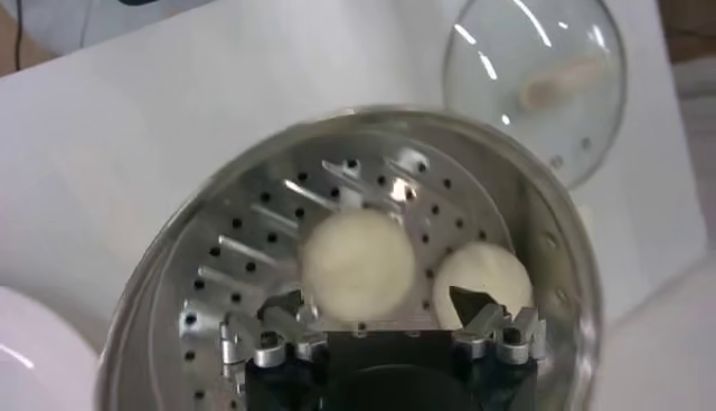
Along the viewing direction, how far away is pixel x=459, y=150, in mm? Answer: around 265 millimetres
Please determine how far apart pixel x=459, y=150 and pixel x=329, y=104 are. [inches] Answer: around 7.2 inches
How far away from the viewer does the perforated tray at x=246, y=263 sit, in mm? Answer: around 243 millimetres
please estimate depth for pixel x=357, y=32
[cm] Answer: around 39.9 centimetres
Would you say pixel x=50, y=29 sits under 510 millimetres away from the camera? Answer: nope
